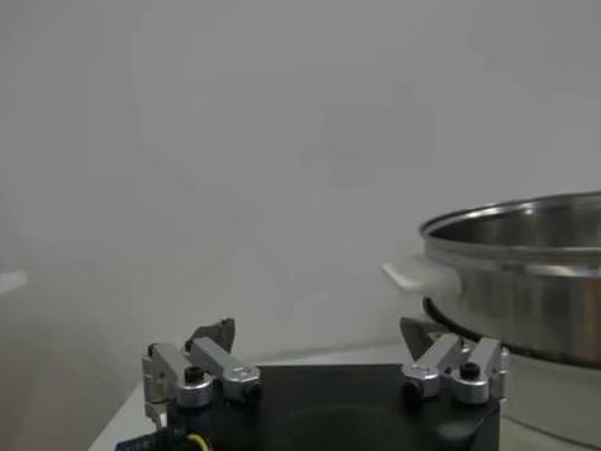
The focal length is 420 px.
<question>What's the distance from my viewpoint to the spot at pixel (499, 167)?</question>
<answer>~0.65 m</answer>
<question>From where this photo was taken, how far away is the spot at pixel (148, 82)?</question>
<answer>~0.63 m</answer>
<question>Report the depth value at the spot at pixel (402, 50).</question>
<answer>~0.62 m</answer>
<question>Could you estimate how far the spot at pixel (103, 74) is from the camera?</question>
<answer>~0.63 m</answer>
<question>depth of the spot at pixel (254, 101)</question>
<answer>~0.63 m</answer>
